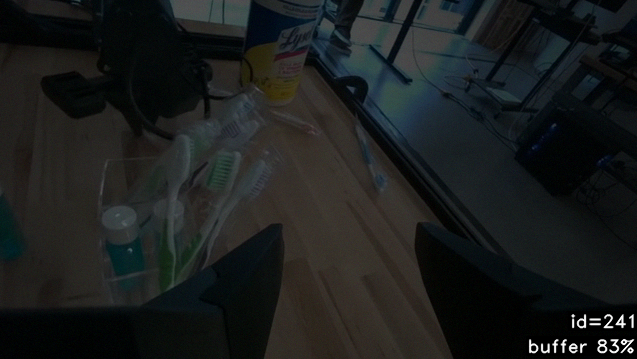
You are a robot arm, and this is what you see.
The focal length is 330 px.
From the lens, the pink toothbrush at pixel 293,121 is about 0.556 m away.
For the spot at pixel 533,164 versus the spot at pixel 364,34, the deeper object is the spot at pixel 364,34.
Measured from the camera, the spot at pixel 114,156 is 0.399 m away.
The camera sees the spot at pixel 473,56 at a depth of 4.607 m.
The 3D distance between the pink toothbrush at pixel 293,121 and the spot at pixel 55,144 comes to 0.325 m.
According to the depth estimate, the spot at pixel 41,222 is 0.316 m from the camera.
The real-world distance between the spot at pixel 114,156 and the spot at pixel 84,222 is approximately 0.102 m.
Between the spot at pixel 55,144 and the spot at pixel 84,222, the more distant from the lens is the spot at pixel 55,144.
